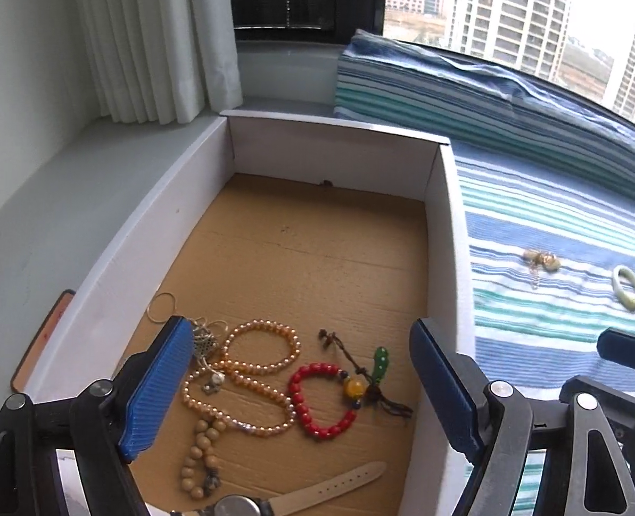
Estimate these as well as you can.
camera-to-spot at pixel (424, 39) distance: 57.1 cm
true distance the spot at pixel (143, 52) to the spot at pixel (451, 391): 70.2 cm
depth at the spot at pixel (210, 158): 38.0 cm
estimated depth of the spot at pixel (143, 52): 48.4 cm
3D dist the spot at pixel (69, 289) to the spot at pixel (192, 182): 21.1 cm
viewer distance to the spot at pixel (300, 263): 36.0 cm
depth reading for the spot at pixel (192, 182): 35.6 cm
